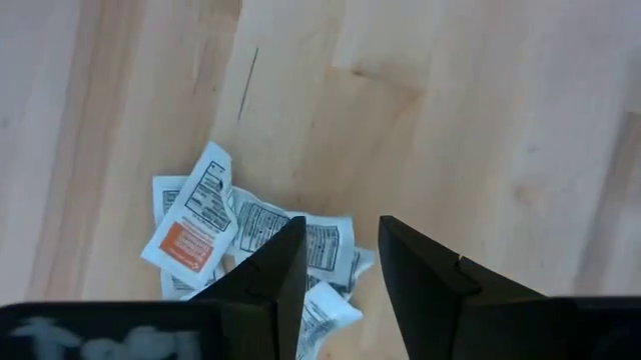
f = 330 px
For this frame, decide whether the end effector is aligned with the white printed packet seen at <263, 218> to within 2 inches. Yes.
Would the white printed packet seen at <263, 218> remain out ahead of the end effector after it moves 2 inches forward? No.
